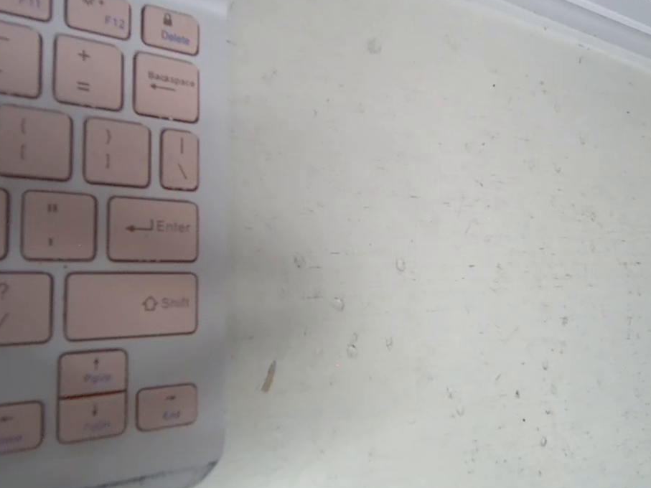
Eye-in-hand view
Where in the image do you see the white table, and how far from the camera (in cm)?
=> (402, 206), 16.5 centimeters
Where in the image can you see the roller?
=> Not found.
